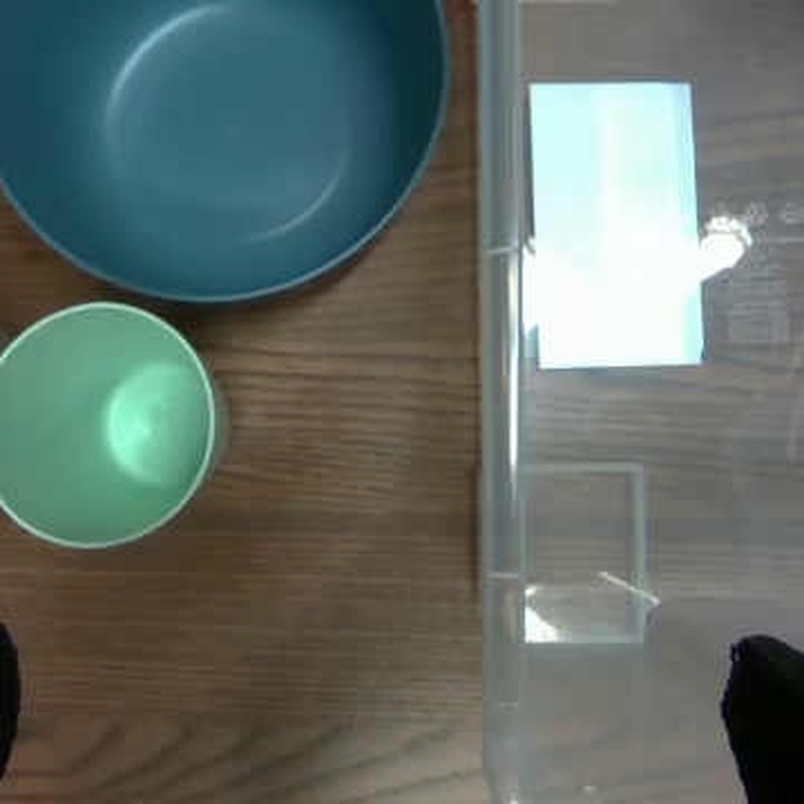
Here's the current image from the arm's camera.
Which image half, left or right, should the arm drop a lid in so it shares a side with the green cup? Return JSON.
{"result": "left"}

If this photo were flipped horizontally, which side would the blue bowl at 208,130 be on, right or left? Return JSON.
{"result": "right"}

